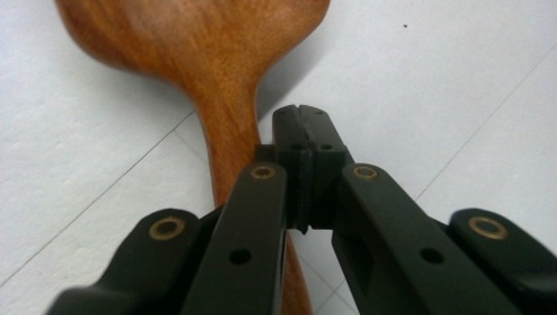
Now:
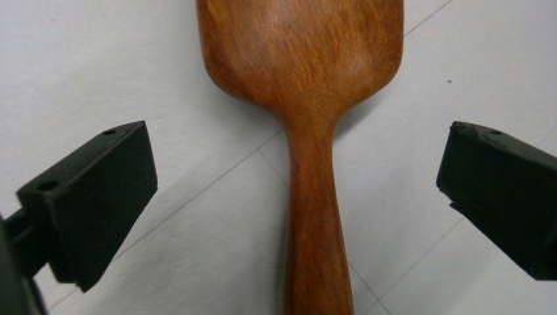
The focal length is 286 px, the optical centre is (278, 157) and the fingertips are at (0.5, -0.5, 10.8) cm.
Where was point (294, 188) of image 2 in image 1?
[214, 174]
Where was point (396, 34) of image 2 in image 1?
out of view
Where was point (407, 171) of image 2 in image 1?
[362, 139]
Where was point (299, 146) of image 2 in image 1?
[209, 122]
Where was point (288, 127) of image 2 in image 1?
[192, 100]
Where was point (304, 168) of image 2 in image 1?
[220, 149]
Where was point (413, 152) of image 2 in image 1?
[365, 116]
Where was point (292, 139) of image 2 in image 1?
[200, 114]
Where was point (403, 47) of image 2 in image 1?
out of view
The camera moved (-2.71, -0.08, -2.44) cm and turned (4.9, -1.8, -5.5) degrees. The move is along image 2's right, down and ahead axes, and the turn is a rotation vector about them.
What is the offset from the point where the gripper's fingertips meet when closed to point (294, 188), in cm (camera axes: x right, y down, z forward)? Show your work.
Same point in image 1: (214, 174)
Lens distortion: small
Without the rotation = (214, 174) rotated by (-4.9, 1.8, 5.5) degrees = (220, 193)
Parallax in x = 220 - 294 = -74 px
Pixels from centre = 220 - 278 = -58 px
Depth = (focal length · move right - pixels from centre · move ahead) / parallax = (286 · (-2.71) - (-58) · (-2.44)) / (-74) = (-775.06 - 141.52) / (-74) = -916.58 / (-74) = 12.4 cm
Right of the camera = (x - centre x) · depth / focal length = (294 - 278) · 12.4 / 286 = 0.7 cm
Down from the camera = (y - centre y) · depth / focal length = (188 - 157) · 12.4 / 286 = 1.3 cm
From the fingertips = (right, down, depth) - fingertips = (0.7, 1.3, 12.4) - (0.5, -0.5, 10.8) = (0.2, 1.8, 1.6) cm
Is that point where the fingertips would close? no
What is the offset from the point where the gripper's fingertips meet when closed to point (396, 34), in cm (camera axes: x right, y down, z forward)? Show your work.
Same point in image 1: out of view, so can't triangulate
Depth by eye ≈ 9.8 cm
Right of the camera = (x - centre x) · depth / focal length = (396 - 278) · 9.8 / 286 = 4.0 cm
Down from the camera = (y - centre y) · depth / focal length = (34 - 157) · 9.8 / 286 = -4.2 cm
From the fingertips = (right, down, depth) - fingertips = (4.0, -4.2, 9.8) - (0.5, -0.5, 10.8) = (3.5, -3.7, -1.0) cm
Is that point where the fingertips would close? no
